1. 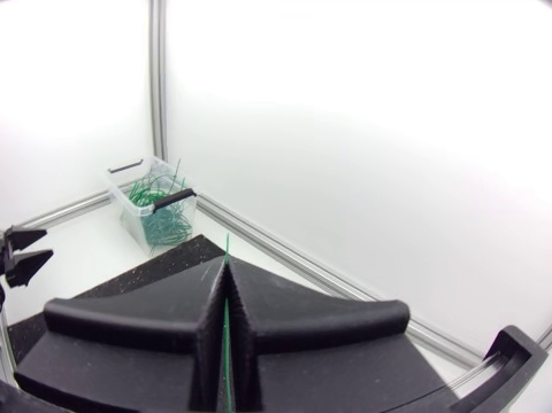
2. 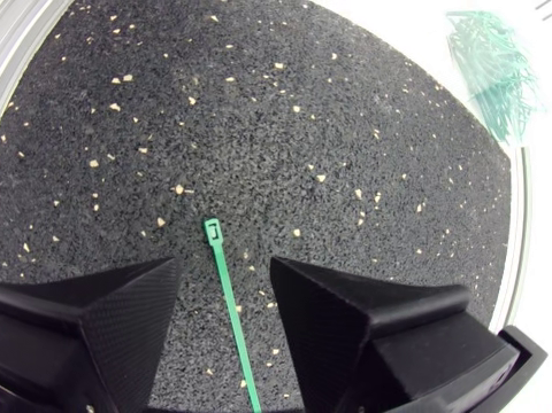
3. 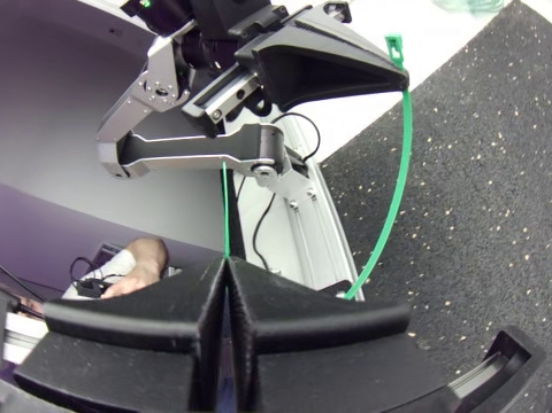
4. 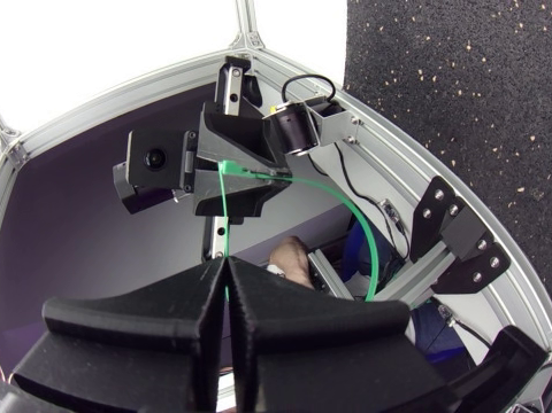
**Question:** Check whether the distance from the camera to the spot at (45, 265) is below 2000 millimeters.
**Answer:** yes

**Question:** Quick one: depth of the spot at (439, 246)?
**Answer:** about 254 millimeters

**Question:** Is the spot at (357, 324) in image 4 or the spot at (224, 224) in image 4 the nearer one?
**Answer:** the spot at (357, 324) in image 4

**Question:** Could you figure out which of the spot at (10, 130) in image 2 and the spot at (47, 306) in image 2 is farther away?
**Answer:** the spot at (10, 130) in image 2

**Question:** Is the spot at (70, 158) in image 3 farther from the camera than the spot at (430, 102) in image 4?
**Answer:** yes

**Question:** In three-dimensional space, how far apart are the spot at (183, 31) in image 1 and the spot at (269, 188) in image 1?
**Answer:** about 550 millimeters

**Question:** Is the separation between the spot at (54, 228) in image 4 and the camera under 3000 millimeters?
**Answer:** yes

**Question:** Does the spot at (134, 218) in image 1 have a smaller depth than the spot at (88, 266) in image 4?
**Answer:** yes

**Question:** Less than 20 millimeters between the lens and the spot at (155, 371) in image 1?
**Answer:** no

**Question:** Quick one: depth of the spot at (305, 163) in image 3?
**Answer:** about 467 millimeters

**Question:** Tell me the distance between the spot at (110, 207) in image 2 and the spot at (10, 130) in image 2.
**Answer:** about 107 millimeters

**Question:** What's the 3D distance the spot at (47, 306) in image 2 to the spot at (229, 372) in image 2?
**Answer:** about 140 millimeters

